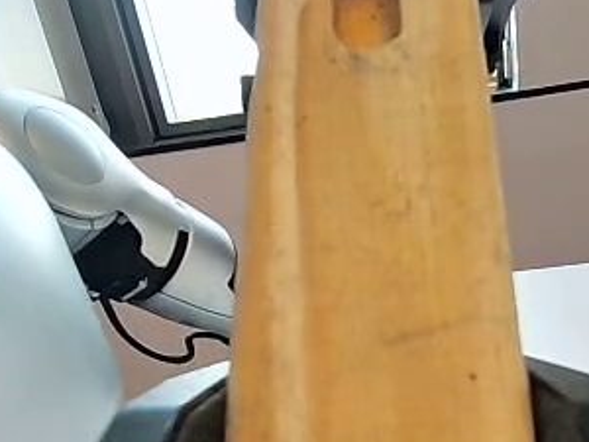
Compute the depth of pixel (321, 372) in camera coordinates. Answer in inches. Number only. 3.0
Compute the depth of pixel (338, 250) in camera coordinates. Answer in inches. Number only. 3.4
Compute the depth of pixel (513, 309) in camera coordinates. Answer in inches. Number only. 3.1
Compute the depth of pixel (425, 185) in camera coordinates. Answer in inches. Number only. 3.5
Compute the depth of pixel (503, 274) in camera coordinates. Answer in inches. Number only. 3.2
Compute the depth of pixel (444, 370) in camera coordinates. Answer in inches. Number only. 2.8
